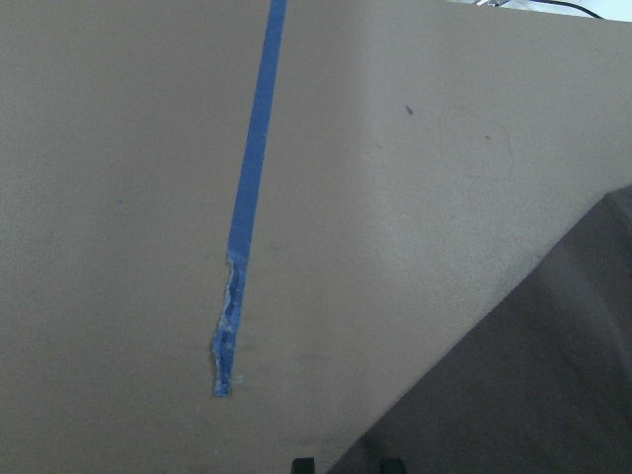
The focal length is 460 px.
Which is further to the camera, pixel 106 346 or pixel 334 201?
pixel 334 201

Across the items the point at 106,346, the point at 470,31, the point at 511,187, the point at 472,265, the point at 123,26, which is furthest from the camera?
the point at 470,31

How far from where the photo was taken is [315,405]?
17.3 cm

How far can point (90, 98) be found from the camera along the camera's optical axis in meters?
0.238

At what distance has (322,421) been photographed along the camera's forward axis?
0.170 m

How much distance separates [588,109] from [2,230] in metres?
0.308

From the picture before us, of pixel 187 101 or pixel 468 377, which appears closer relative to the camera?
pixel 468 377

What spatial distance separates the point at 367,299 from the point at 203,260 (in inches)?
2.85

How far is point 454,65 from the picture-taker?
10.71 inches

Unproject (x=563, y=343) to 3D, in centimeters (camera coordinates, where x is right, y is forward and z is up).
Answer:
(10.4, 19.3, -4.4)

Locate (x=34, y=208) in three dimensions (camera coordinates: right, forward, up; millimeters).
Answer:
(-126, 204, 14)

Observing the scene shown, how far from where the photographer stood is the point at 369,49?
0.895 ft

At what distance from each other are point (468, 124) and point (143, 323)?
0.191 metres

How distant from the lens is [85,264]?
0.193 m

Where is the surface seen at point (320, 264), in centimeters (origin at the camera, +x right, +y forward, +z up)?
(0.2, 20.2, -1.1)

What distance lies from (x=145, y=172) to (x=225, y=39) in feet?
0.336

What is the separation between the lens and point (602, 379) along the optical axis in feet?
0.611

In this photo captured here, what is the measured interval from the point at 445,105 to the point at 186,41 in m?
0.152

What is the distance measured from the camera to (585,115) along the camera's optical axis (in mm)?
261

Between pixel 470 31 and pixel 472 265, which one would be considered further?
pixel 470 31

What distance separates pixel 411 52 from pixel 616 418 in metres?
0.214

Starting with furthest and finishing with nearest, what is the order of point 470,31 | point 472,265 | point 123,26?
point 470,31, point 123,26, point 472,265

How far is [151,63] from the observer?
253 mm
